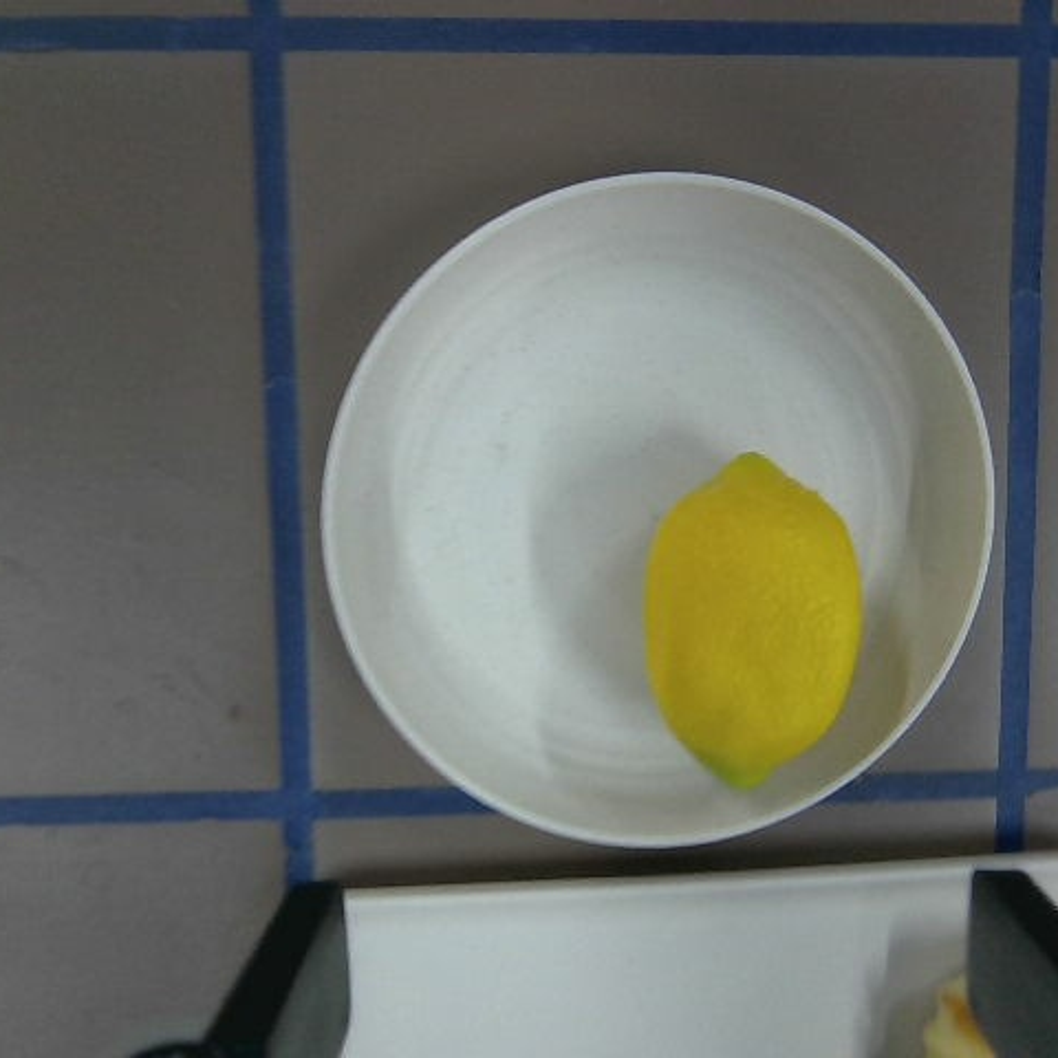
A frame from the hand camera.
**Question:** When resizing the outline of the bowl near <642, 329> to match the lemon near <754, 607>, would a scale factor below 1 be an error?
**Answer:** no

**Question:** In the sentence 'the lemon near <754, 607> is ___ than the bowl near <642, 329>', which word makes the sentence true, smaller or bigger?
**Answer:** smaller

